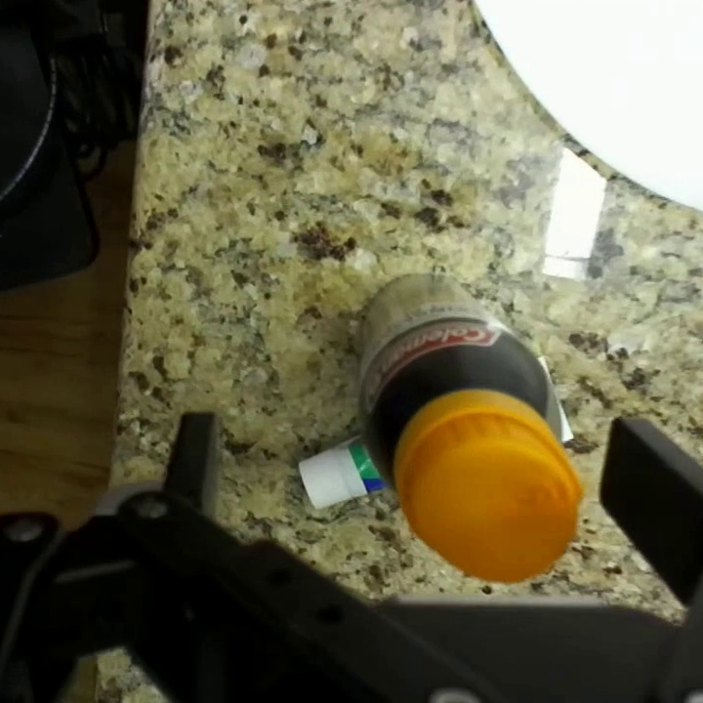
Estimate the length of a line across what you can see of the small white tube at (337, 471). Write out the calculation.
True size: about 2.4 cm
Endpoints: (328, 449), (350, 499)
Size in the image = sqrt((350 - 328)^2 + (499 - 449)^2) = 55 px
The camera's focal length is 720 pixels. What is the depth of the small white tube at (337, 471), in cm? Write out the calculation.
Depth = focal length * true size / size in the image = 720 * 2.4 / 55 = 31.4 cm
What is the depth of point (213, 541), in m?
0.10
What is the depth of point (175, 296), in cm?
33.5
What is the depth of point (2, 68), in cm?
42.9
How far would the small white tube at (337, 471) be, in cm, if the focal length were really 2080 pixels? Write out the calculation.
Depth = focal length * true size / size in the image = 2080 * 2.4 / 55 = 90.8 cm
